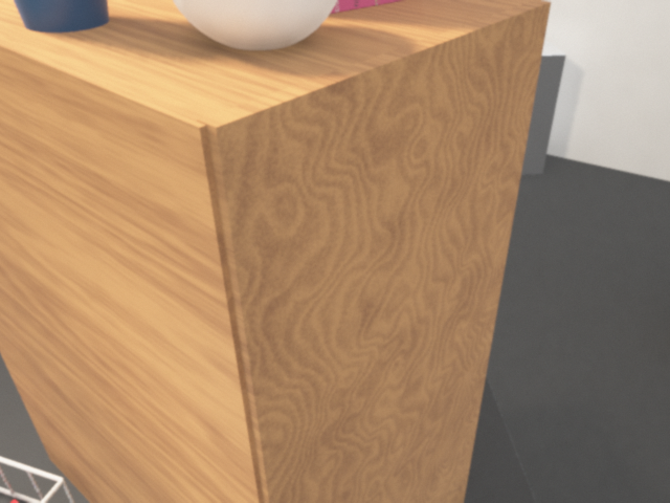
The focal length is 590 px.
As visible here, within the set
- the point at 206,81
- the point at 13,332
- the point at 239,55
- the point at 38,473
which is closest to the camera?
the point at 206,81

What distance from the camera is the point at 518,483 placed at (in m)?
0.786

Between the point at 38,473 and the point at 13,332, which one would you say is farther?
the point at 38,473

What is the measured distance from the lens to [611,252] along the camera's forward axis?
253.2cm

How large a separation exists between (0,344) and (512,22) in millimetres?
648

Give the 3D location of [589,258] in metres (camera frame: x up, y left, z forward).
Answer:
(-0.029, -1.104, 2.496)

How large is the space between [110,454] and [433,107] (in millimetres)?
461

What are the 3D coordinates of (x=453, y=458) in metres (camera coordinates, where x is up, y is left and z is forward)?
(-0.231, -0.133, 0.655)

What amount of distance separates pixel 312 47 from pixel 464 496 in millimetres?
633

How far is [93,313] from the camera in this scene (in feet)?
1.403

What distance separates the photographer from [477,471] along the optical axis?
80.5cm

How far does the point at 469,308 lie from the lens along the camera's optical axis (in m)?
0.519

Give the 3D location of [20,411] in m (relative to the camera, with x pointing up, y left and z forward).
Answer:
(-0.239, 0.468, 0.921)

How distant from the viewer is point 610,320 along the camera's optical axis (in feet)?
7.108

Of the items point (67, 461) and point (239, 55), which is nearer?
point (239, 55)

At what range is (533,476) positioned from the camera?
1.639 metres

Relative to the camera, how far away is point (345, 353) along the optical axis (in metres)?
0.378

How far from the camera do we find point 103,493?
2.307 ft

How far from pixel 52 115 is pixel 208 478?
257 millimetres

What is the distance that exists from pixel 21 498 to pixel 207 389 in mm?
603

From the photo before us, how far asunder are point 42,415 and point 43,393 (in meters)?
0.082

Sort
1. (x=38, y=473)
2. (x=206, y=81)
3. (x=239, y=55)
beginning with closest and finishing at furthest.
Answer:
(x=206, y=81)
(x=239, y=55)
(x=38, y=473)
